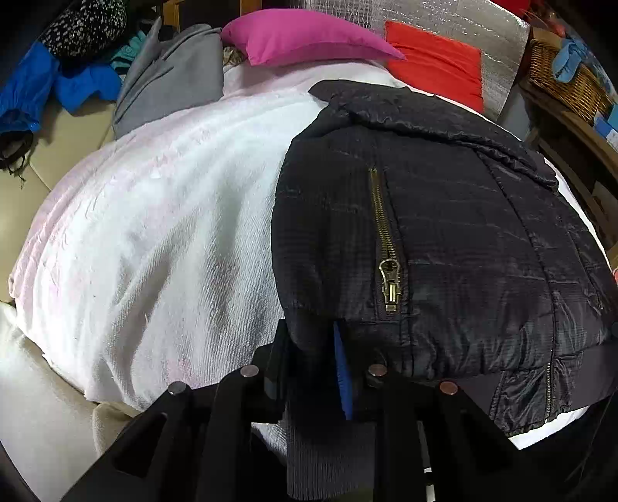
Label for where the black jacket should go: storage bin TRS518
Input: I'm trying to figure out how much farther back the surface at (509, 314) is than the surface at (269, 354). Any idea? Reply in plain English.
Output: Something like 2.8 cm.
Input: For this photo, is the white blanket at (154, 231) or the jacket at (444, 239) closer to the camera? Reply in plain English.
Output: the jacket
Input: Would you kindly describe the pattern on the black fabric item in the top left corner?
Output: Small white speckles
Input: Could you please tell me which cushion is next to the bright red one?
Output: A pink cushion is next to the red one.
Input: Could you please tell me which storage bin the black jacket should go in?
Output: TRS518
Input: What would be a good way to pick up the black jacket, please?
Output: Grip a fold of its soft fabric, away from the metal zip, and lift slowly so it doesn't snag.
